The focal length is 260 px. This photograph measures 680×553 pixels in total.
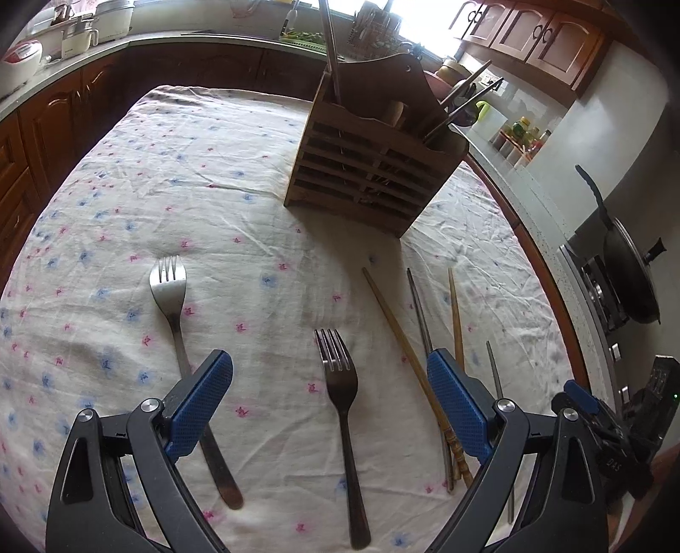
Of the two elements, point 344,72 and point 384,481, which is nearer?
point 384,481

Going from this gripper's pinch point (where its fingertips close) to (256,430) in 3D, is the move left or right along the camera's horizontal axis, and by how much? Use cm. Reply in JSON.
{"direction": "left", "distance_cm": 4.4}

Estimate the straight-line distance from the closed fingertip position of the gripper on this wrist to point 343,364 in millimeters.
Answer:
56

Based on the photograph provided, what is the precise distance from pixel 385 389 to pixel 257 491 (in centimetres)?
12.0

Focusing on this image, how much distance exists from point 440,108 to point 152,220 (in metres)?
0.31

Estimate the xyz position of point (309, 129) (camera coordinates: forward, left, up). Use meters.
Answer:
(0.195, 0.015, 0.126)

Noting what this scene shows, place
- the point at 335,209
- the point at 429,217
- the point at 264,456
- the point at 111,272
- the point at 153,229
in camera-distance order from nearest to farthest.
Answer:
the point at 264,456 → the point at 111,272 → the point at 153,229 → the point at 335,209 → the point at 429,217

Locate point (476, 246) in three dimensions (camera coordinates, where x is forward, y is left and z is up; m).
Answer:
(0.365, -0.237, 0.052)

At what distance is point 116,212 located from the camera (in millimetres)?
183

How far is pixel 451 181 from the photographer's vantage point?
48.4 centimetres

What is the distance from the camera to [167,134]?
0.27 metres

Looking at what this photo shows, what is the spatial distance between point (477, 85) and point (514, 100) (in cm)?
34.3

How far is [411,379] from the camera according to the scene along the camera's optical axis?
0.20 metres

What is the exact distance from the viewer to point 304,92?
1.01m

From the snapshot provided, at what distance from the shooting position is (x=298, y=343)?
0.606 feet

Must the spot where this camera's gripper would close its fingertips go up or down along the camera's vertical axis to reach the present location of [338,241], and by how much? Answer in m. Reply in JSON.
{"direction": "up", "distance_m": 0.072}

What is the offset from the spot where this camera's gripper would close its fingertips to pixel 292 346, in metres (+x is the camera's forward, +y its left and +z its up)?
(0.052, 0.024, -0.013)

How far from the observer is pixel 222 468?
0.12 m

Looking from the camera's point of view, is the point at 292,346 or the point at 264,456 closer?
the point at 264,456

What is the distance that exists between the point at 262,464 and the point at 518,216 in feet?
2.24

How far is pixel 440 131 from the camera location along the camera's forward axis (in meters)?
0.23

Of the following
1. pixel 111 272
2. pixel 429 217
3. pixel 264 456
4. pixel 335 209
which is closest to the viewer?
pixel 264 456

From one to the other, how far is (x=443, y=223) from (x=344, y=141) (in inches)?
8.85

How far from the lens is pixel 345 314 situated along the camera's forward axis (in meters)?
0.21

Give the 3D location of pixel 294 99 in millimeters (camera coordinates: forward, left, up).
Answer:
(426, 63, 352)

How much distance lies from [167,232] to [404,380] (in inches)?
9.30

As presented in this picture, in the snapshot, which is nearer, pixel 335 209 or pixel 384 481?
pixel 384 481
